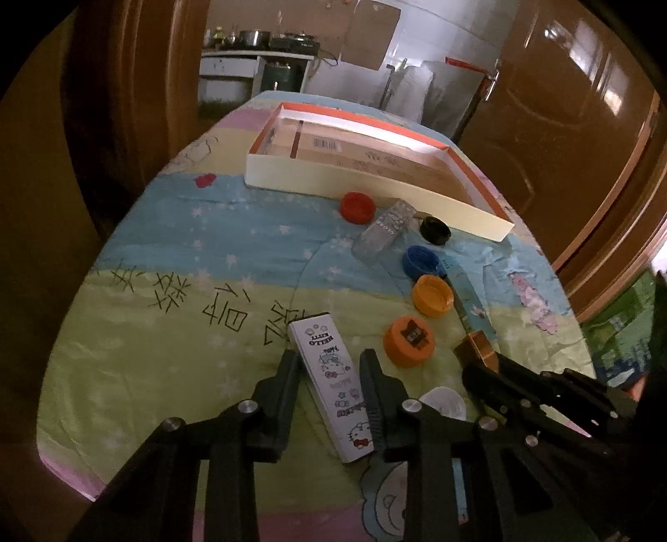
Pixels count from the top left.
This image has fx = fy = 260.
**Question:** Determine whether the red bottle cap located at (357, 207) is narrower than 1.7 centimeters.
[1] No [2] Yes
**Answer:** 1

**Question:** Between the black round cap located at (434, 230) and the white cartoon-printed box located at (334, 385), how far is it?
[1] 6.8 centimeters [2] 10.8 centimeters [3] 4.3 centimeters [4] 17.2 centimeters
**Answer:** 4

**Question:** Order the red bottle cap located at (357, 207) and the white cartoon-printed box located at (334, 385) by distance to the camera: which is closest?
[1] the red bottle cap [2] the white cartoon-printed box
**Answer:** 2

**Question:** What is the distance between the camera and the black round cap located at (434, 230)?
[1] 22.0 centimeters [2] 6.6 centimeters [3] 3.7 centimeters [4] 12.1 centimeters
**Answer:** 1

